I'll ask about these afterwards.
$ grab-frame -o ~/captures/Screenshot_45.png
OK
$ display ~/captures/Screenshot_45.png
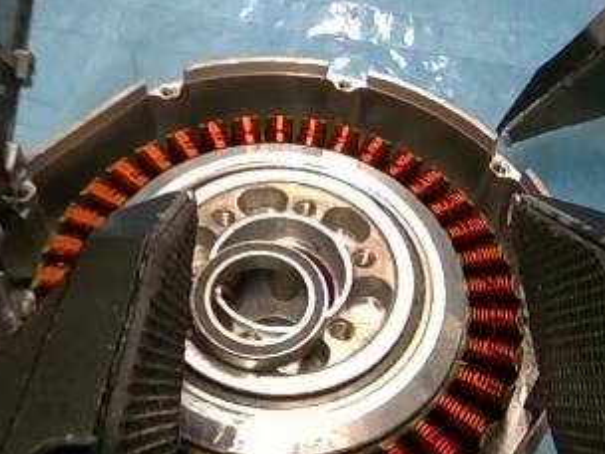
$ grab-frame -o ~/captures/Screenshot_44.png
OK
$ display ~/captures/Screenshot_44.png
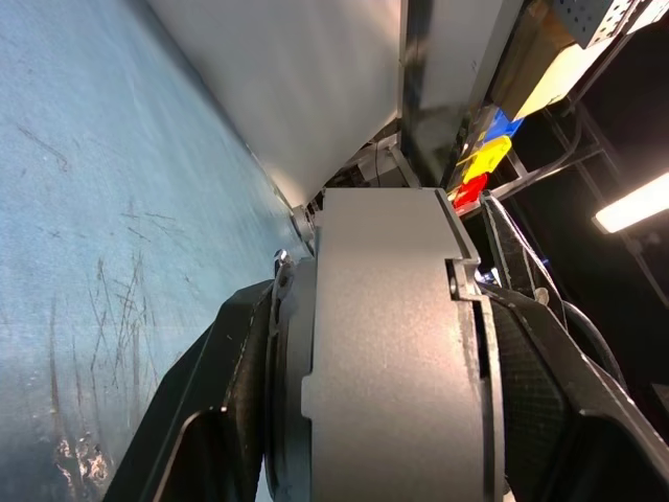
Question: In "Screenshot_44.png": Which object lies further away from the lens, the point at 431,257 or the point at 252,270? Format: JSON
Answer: {"answer": "point at 252,270"}

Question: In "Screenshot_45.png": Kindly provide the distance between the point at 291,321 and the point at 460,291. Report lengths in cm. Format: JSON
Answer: {"answer_cm": 2.7}

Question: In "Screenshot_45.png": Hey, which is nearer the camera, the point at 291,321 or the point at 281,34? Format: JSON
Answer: {"answer": "point at 291,321"}

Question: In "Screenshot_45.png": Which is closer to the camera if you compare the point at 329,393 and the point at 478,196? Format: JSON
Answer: {"answer": "point at 329,393"}

